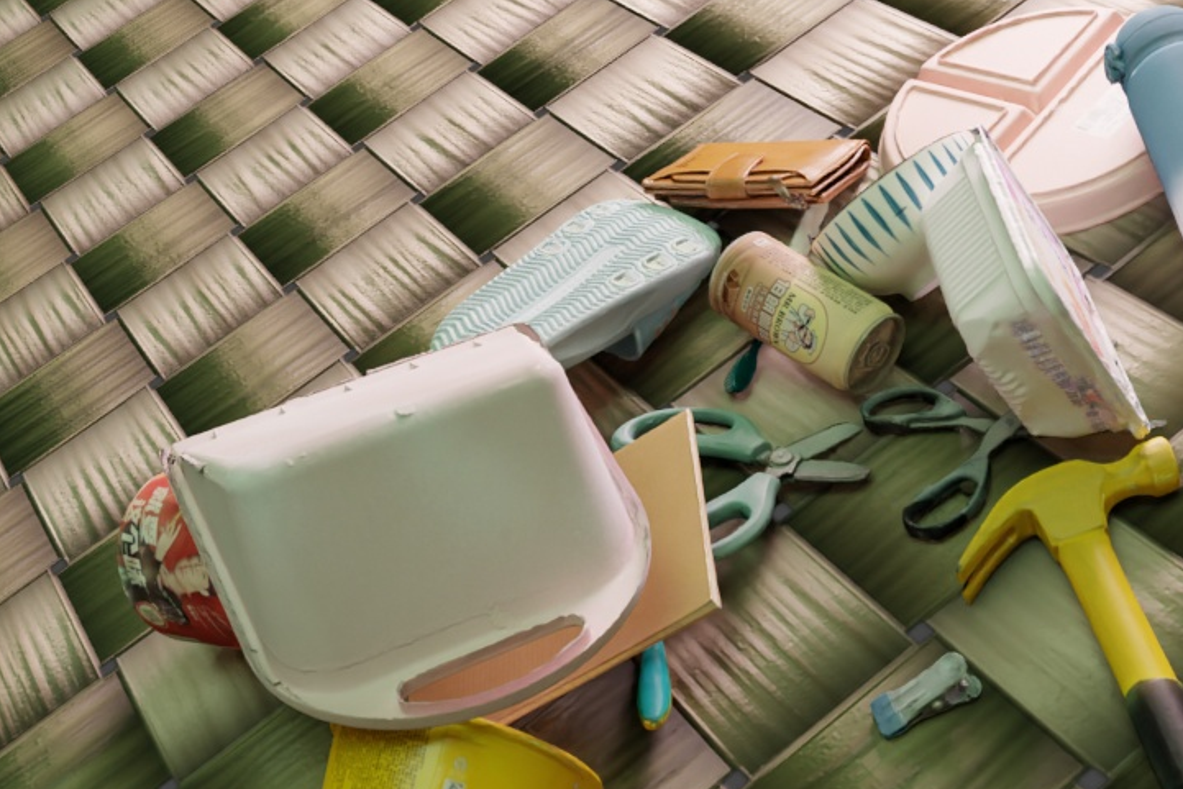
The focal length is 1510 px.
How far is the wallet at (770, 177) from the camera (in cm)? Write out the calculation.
Opposite edges: (642, 180), (865, 171)
True size across the line of sight ≈ 15.4 cm
Size in the image = √((865 - 642)² + (180 - 171)²) = 223 px
Depth = focal length · true size / size in the image = 1510 · 15.4 / 223 = 104.3 cm
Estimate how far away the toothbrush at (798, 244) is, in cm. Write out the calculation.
Opposite edges: (819, 203), (730, 395)
True size across the line of sight ≈ 14.0 cm
Size in the image = √((819 - 730)² + (395 - 203)²) = 212 px
Depth = focal length · true size / size in the image = 1510 · 14.0 / 212 = 99.7 cm
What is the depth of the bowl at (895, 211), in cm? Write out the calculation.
Opposite edges: (958, 131), (912, 300)
True size across the line of sight ≈ 10.8 cm
Size in the image = √((958 - 912)² + (300 - 131)²) = 175 px
Depth = focal length · true size / size in the image = 1510 · 10.8 / 175 = 93.2 cm
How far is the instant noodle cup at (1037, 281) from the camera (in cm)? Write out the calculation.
Opposite edges: (980, 134), (1130, 435)
True size across the line of sight ≈ 18.6 cm
Size in the image = √((1130 - 980)² + (435 - 134)²) = 336 px
Depth = focal length · true size / size in the image = 1510 · 18.6 / 336 = 83.6 cm
